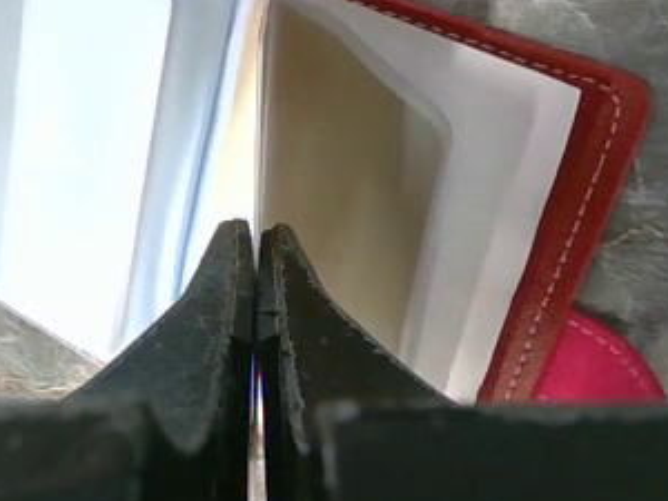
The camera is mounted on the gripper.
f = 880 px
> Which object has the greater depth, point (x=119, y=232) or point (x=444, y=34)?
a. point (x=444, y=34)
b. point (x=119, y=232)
b.
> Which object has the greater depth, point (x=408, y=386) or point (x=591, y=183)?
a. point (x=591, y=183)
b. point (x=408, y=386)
a.
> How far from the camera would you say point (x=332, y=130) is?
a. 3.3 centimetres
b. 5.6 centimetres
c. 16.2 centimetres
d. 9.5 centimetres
c.
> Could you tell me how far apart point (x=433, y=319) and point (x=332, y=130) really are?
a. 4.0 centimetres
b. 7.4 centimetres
a.
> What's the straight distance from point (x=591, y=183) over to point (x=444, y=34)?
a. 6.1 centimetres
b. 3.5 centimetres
b.
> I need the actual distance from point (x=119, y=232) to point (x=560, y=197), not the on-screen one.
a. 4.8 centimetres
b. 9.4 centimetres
b.
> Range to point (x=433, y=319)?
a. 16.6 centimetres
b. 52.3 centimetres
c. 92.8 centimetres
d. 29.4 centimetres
a.
